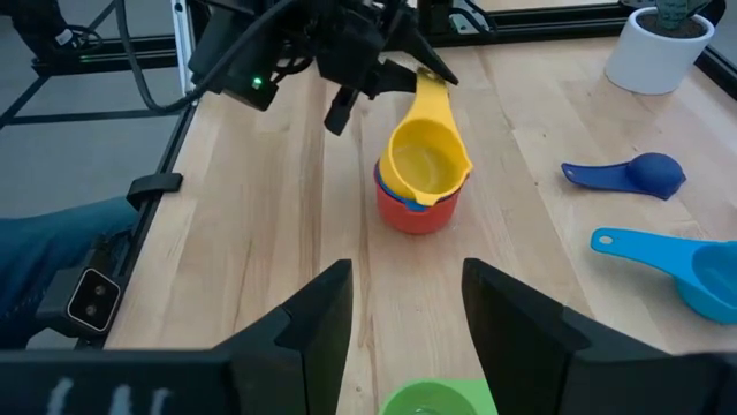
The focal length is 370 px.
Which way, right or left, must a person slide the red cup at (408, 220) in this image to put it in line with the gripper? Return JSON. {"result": "left"}
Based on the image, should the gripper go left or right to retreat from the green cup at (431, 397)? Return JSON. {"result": "left"}
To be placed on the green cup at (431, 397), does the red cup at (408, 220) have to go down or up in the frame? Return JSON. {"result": "down"}
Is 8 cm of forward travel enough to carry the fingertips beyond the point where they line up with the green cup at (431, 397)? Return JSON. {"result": false}
